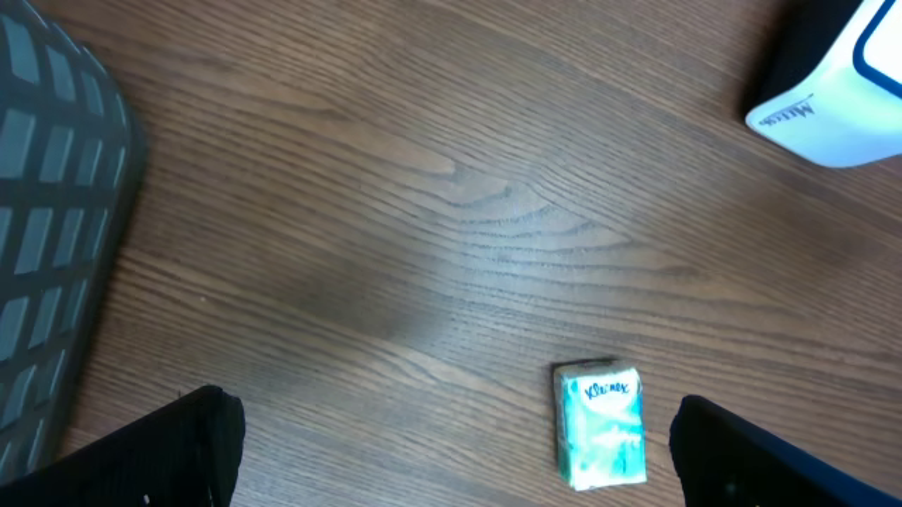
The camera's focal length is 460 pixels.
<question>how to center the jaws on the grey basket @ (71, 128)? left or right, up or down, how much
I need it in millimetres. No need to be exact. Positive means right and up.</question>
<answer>-152, 38</answer>
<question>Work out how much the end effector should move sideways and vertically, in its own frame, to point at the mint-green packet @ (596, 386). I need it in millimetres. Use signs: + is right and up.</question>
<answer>90, -127</answer>
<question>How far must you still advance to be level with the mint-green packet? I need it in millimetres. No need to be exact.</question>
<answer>149</answer>
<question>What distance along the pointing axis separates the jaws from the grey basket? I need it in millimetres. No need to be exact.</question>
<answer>113</answer>
